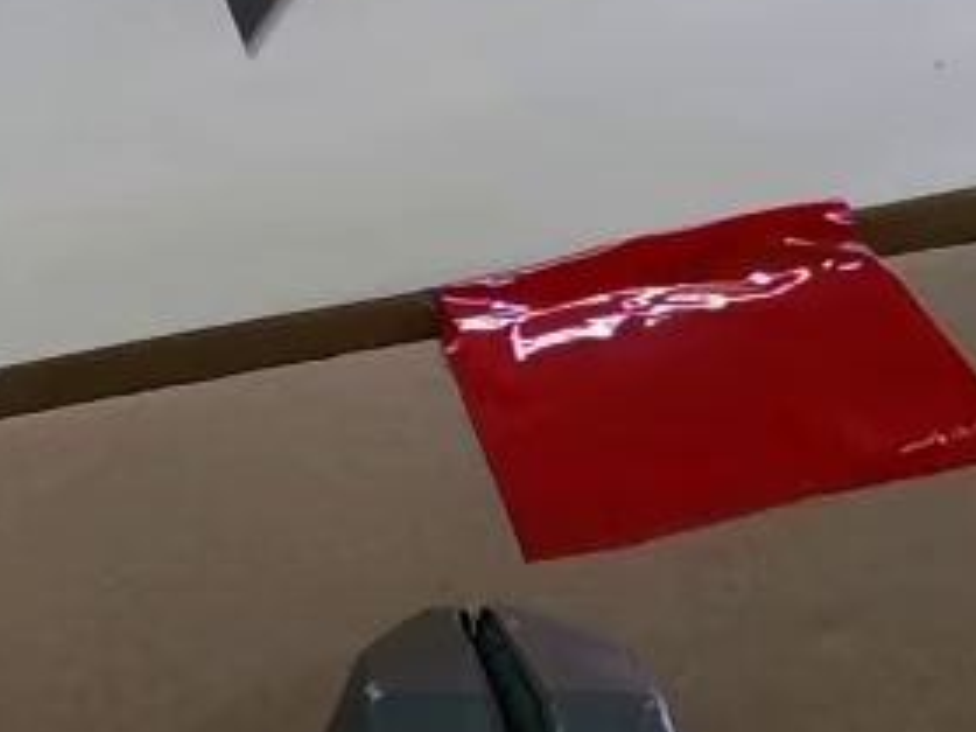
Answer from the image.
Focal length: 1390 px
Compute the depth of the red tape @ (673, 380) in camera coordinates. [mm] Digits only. 122
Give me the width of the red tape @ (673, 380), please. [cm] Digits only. 4.3
